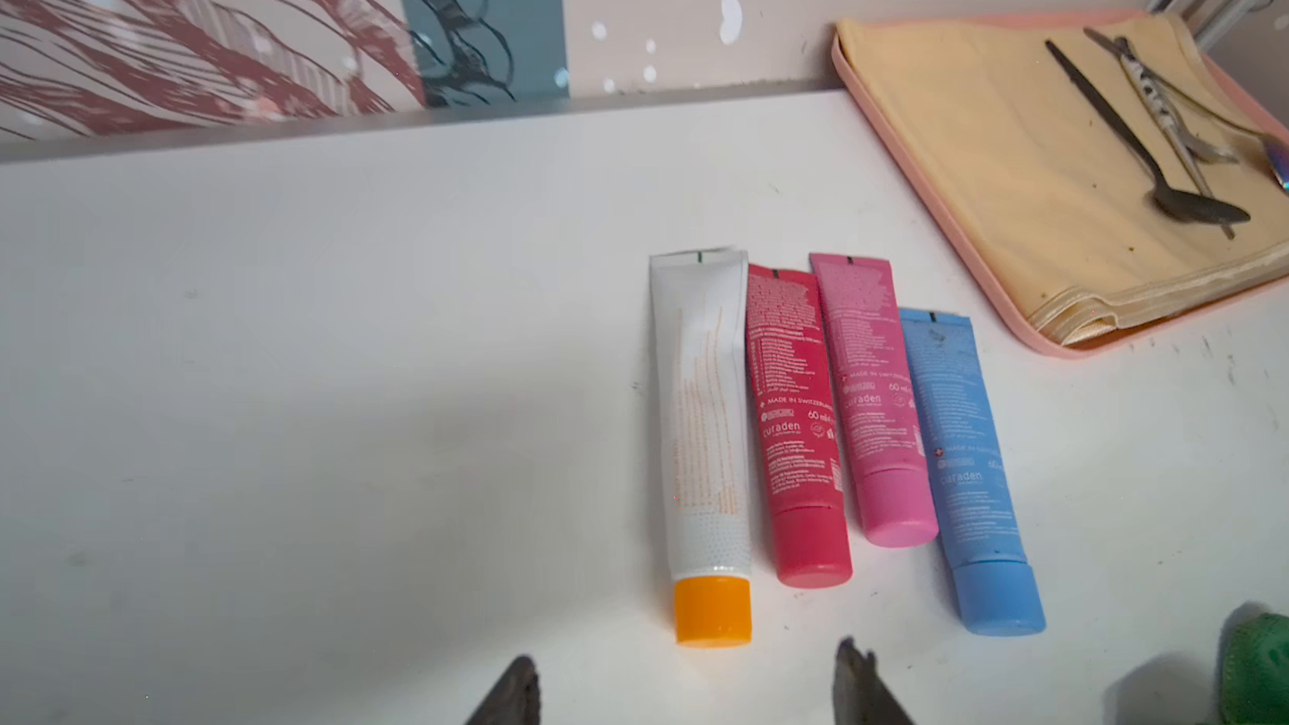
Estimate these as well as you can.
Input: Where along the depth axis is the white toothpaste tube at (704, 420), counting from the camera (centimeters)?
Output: 21.5 cm
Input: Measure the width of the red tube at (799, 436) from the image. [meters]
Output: 0.035 m
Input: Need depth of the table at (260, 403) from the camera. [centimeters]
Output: 20.9 cm
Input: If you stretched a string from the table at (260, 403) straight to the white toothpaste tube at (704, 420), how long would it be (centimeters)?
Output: 17.8 cm
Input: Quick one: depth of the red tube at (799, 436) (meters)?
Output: 0.218 m
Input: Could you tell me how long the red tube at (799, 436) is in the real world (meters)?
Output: 0.147 m
